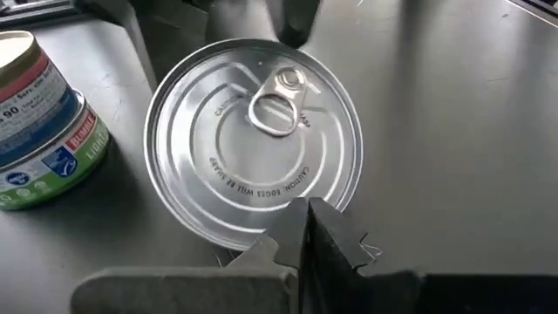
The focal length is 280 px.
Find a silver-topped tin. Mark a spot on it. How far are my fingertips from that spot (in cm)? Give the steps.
Where the fingertips would meet: pixel (307, 208), depth ≈ 11.0 cm
Silver-topped tin: pixel (231, 169), depth ≈ 10.9 cm
Forward = object depth − fingertip depth = 10.9 − 11.0 = -0.1 cm
Right of the fingertips ≈ -2.9 cm
Down from the fingertips ≈ -1.5 cm
Total distance = √(forward² + right² + down²) = √((-0.1)² + (-2.9)² + (-1.5)²) = 3.3 cm
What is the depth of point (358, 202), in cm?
14.2
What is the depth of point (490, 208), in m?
0.129
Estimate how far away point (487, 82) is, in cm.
19.0
